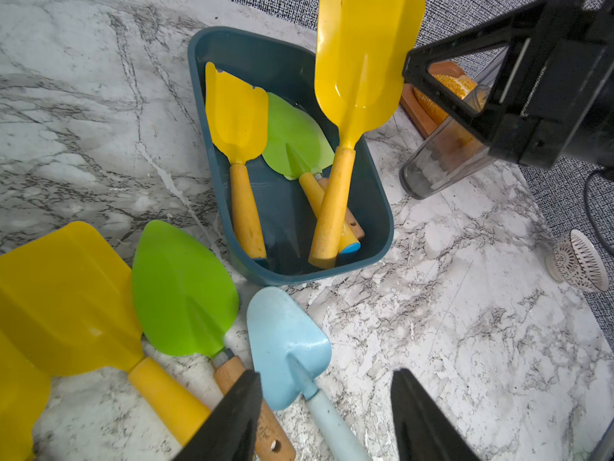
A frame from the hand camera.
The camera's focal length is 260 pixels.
How far does the hand need to go straight ahead to be even with the dark teal storage box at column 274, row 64?
a. 1.157 m
b. 0.273 m
c. 0.133 m
d. 0.562 m
b
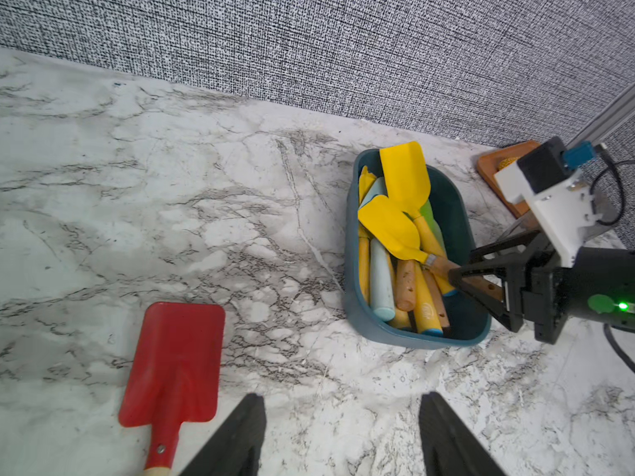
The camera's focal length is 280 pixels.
How far does the hand need to go straight ahead to be even with the yellow shovel at column 402, row 159?
a. 0.151 m
b. 0.075 m
c. 0.306 m
c
